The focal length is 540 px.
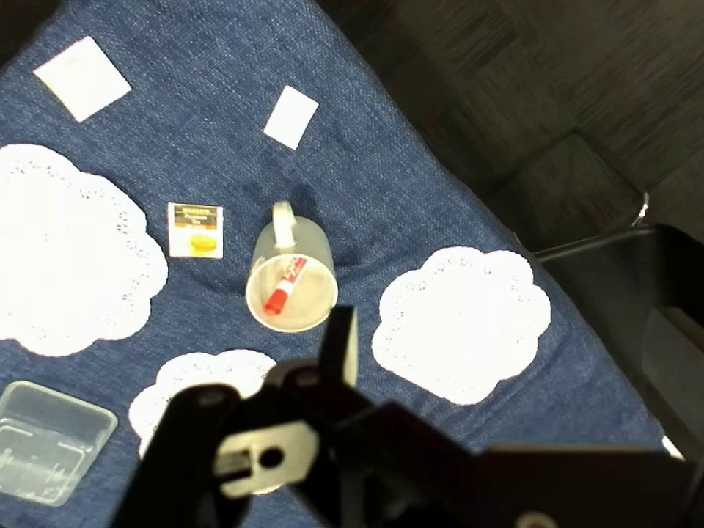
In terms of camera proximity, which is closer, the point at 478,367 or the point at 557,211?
the point at 478,367

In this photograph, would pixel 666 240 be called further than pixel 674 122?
No

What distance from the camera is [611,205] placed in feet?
5.12

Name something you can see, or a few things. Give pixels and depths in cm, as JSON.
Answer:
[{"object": "whole marker", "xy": [283, 288], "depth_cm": 54.3}, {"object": "tea packet", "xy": [196, 232], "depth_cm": 63.1}]

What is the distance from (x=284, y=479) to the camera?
0.12 m

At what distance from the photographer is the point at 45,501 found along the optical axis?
2.365 ft

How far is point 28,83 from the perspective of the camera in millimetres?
547

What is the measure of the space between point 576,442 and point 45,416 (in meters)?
0.77

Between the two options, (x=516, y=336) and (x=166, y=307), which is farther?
(x=516, y=336)

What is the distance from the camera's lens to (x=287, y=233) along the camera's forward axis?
1.715 feet

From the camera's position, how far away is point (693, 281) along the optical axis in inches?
38.56

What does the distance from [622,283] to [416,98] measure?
0.67m

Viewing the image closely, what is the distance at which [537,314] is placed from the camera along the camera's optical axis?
740mm

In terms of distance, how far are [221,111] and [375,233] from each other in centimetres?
22.0

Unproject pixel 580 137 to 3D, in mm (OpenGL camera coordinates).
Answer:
(638, 354, -1456)

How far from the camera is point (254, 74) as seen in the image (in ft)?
1.85

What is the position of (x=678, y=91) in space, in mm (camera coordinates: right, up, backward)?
(911, 483, -1433)

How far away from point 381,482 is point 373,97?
1.780 feet
